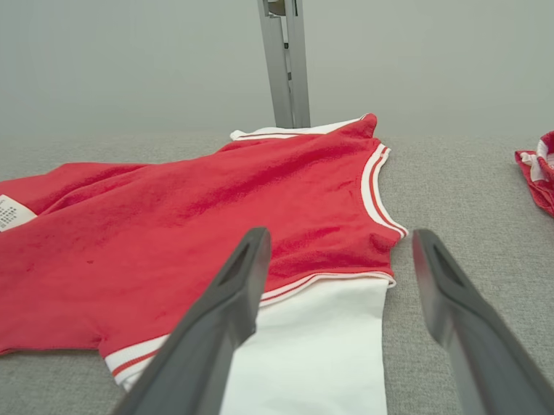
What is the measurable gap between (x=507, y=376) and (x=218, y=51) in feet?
2.462

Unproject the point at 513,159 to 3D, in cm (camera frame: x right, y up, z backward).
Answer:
(24.1, 5.0, -33.6)

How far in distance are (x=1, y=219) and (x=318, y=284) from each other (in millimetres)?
244

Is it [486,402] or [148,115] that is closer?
[486,402]

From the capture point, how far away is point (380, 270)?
216mm

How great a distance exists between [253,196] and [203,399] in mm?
248

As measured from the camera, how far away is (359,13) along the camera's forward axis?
2.023 ft

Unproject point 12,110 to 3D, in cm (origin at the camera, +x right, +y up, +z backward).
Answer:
(-61.3, 22.7, -90.7)

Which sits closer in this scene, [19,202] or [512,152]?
[19,202]

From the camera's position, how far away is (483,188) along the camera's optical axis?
0.295 m

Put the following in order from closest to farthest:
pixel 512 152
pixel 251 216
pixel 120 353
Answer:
1. pixel 120 353
2. pixel 251 216
3. pixel 512 152

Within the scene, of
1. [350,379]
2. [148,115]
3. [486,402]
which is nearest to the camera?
[486,402]

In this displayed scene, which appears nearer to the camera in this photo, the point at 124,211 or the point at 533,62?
the point at 124,211

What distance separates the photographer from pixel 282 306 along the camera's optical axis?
0.205 metres

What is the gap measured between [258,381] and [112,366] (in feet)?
0.246

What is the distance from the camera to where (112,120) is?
2.817ft

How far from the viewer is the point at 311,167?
1.099 feet

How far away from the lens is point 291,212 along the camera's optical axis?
285 millimetres

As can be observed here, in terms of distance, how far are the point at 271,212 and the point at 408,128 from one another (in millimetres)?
526

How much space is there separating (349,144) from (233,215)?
13.9 cm

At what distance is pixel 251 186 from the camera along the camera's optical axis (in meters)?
0.315

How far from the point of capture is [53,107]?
877 mm

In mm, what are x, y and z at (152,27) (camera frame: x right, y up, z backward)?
(-236, 346, -720)
